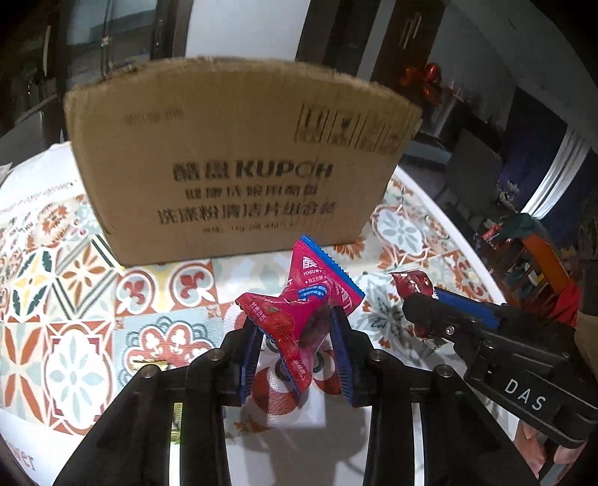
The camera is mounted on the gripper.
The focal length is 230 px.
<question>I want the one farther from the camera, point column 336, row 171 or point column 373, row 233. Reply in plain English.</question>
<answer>I'd go with point column 373, row 233.</answer>
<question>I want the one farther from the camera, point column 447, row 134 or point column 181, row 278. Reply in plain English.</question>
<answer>I'd go with point column 447, row 134.</answer>
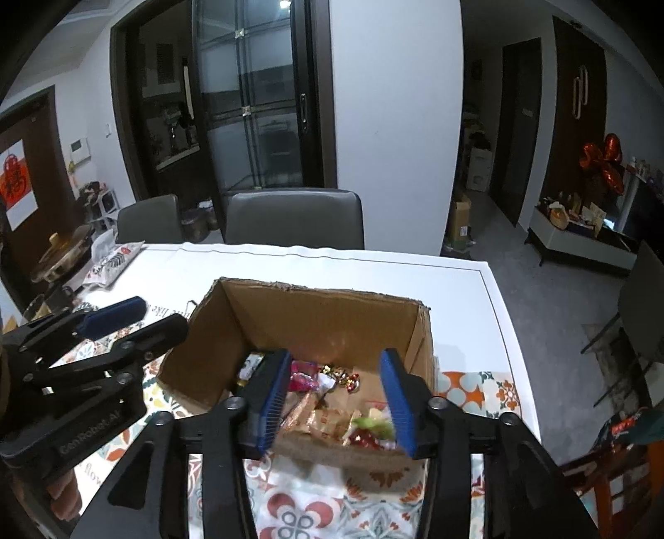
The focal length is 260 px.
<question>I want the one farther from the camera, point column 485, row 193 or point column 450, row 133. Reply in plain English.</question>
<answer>I'd go with point column 485, row 193.</answer>
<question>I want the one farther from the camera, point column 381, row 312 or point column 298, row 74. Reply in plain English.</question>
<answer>I'd go with point column 298, row 74.</answer>
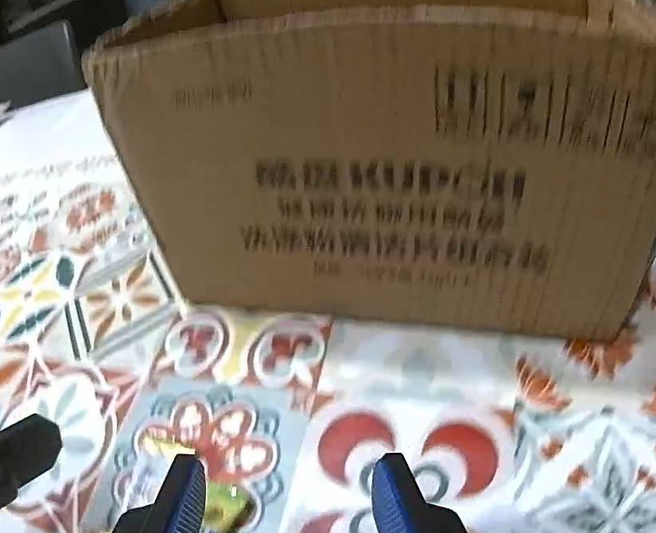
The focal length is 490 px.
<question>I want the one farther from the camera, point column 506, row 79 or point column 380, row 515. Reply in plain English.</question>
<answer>I'd go with point column 506, row 79.</answer>
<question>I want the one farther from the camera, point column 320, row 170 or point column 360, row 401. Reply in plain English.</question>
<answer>I'd go with point column 360, row 401.</answer>
